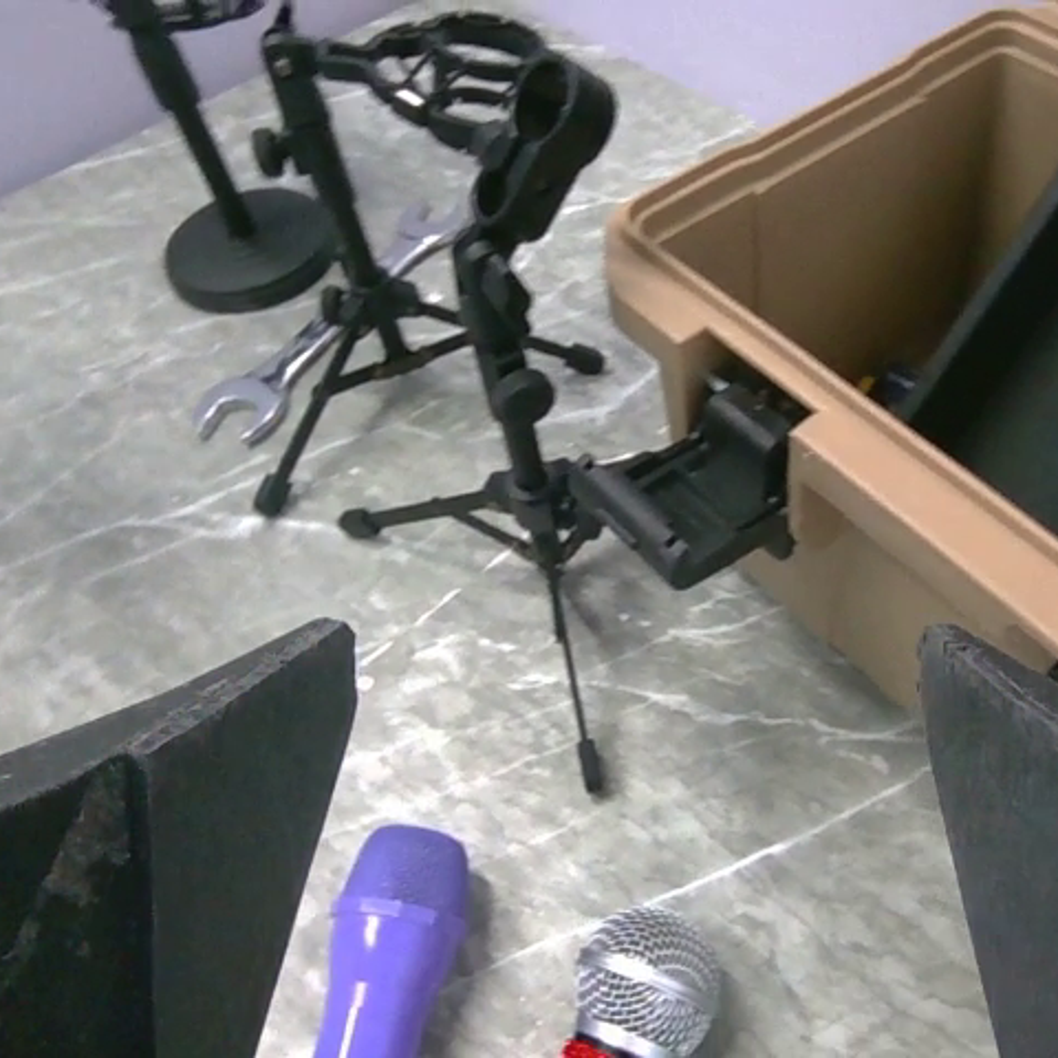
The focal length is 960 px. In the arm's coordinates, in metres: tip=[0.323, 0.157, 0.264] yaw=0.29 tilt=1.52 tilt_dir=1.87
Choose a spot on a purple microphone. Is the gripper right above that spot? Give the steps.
Purple microphone: at (400, 913)
Where the gripper would land: (679, 961)
Offset right in the picture ≈ -0.098 m
Offset up in the picture ≈ 0.016 m
Picture right, in the arm's axes = (cos(yaw), sin(yaw)) = (cos(0.29), sin(0.29)) = (0.958, 0.286)
Picture up, in the arm's axes = (-sin(yaw), cos(yaw)) = (-0.286, 0.958)
Move = offset right × picture right + offset up × picture up = -0.098 × (0.958, 0.286) + 0.016 × (-0.286, 0.958) = (-0.098, -0.013) m
New position = tip + move = (0.323, 0.157) + (-0.098, -0.013) = (0.225, 0.144) m
Length of the move = √((-0.098)² + (-0.013)²) = 0.099 m
Lined up (within 0.02 m)? 0.099 ≥ 0.02, so no
